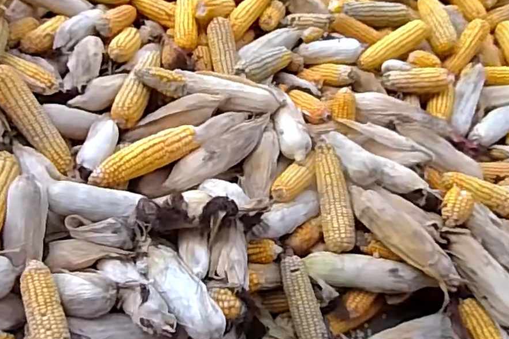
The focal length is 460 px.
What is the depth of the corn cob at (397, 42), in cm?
102.5
